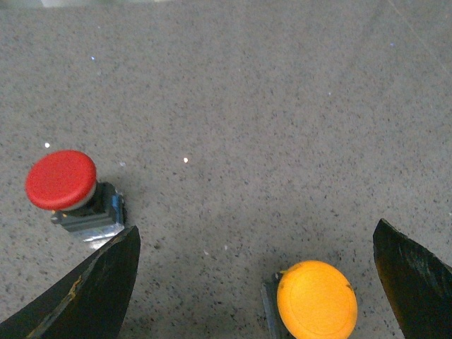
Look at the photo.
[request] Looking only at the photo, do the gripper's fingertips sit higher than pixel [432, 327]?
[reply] Yes.
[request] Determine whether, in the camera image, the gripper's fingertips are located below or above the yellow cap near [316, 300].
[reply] The gripper's fingertips appear above the yellow cap near [316, 300] in the camera image.
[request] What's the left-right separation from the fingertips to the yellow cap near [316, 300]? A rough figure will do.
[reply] That's 0.03 m to the right.
